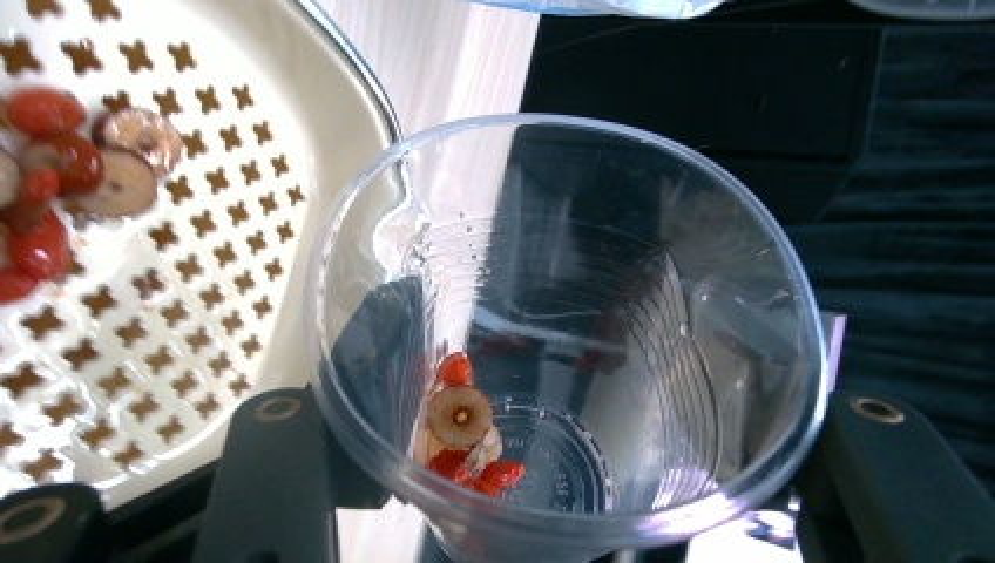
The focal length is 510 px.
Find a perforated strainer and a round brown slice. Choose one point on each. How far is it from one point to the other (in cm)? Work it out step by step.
Perforated strainer: pixel (146, 341), depth: about 12.9 cm
Round brown slice: pixel (123, 198), depth: about 11.3 cm
Gap across the image: about 3.4 cm
Depth gap = 12.9 - 11.3 = 1.6 cm
Distance = sqrt(gap across the image^2 + depth gap^2) = sqrt(3.4^2 + 1.6^2) = 3.8 cm
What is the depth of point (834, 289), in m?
1.82
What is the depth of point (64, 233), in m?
0.11
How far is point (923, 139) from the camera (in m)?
1.70
